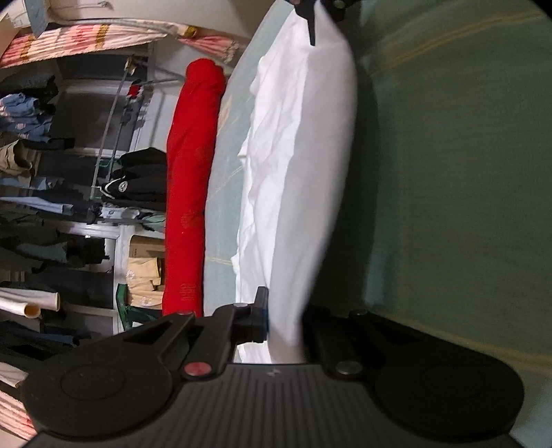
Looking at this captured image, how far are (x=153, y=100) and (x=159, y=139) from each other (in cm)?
44.3

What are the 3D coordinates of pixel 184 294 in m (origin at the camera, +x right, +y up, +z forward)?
(-0.236, -0.165, 0.644)

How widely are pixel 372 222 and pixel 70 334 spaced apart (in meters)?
2.231

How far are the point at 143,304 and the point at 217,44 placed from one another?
1.933 meters

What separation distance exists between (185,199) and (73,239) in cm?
155.6

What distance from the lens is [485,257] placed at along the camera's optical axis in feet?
0.255

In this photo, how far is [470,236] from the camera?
8.6 cm

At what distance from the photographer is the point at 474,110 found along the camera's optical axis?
0.263ft

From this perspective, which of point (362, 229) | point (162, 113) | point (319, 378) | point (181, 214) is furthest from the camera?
point (162, 113)

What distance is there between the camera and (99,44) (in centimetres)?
108.6

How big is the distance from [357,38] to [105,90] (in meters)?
2.792

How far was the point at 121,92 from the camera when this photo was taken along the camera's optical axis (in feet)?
6.022

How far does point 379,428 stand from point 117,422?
0.200ft

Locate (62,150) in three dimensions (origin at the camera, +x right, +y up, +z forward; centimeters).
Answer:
(-170.3, 67.1, 148.1)

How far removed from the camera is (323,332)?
8.6 centimetres

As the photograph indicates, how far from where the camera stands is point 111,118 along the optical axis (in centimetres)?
185.6

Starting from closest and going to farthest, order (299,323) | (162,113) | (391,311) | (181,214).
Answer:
(299,323) < (391,311) < (181,214) < (162,113)

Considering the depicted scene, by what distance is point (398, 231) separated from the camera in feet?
0.414

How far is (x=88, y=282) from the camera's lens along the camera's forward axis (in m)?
1.863

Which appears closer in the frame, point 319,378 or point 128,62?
point 319,378

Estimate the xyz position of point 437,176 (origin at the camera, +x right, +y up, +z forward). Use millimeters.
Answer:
(80, 27, 104)

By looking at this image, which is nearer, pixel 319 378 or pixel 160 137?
pixel 319 378

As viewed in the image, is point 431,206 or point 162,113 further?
point 162,113
